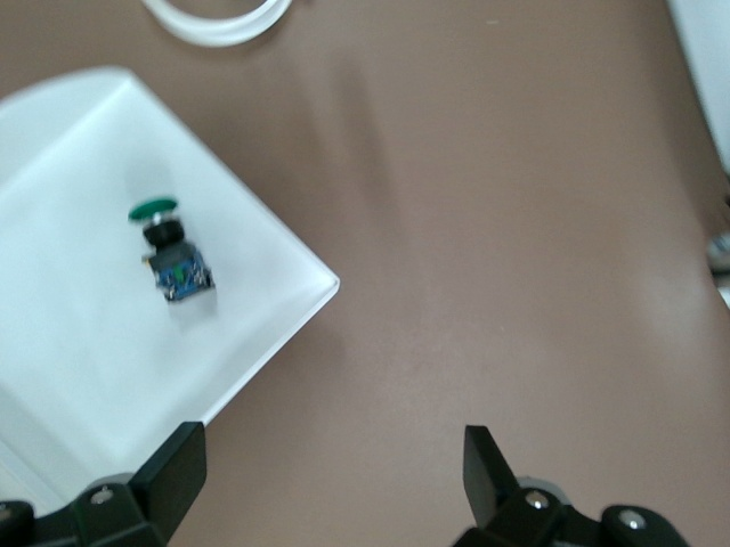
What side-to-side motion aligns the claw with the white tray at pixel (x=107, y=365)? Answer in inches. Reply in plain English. The side offset from the fingertips to the white tray at pixel (x=107, y=365) works out to 7.8 in left.
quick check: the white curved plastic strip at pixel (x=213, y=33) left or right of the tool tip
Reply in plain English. To line up with the white curved plastic strip at pixel (x=213, y=33), the gripper must shift left.
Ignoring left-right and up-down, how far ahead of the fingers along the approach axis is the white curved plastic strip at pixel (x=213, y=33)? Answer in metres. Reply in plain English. For the fingertips to be even with the white curved plastic strip at pixel (x=213, y=33), the arm must advance 0.316 m.
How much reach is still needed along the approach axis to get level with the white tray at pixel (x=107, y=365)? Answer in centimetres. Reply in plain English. Counting only the direction the gripper points, the white tray at pixel (x=107, y=365) is ahead of the jaw tips by 19.2 cm.
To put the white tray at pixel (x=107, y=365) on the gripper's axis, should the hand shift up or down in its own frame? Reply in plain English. In the gripper's frame, the vertical direction toward the white tray at pixel (x=107, y=365) is down.
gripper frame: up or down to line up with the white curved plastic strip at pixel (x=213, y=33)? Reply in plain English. In the end effector's frame, the vertical direction toward the white curved plastic strip at pixel (x=213, y=33) is up.
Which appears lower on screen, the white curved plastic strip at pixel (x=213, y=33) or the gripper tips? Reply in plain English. The gripper tips are lower in the shot.
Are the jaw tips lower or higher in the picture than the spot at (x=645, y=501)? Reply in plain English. In the picture, the jaw tips appear higher than the spot at (x=645, y=501).
